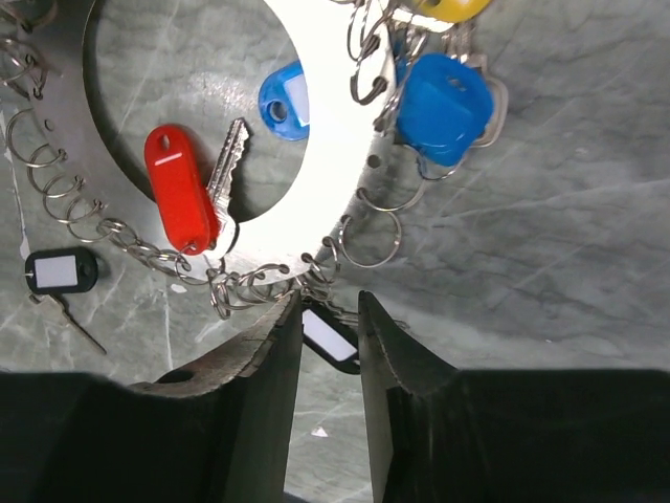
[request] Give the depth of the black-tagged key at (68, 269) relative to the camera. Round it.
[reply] 20 cm.
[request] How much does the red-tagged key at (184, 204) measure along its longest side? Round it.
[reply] 5 cm.
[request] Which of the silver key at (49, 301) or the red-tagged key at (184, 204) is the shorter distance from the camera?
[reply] The red-tagged key.
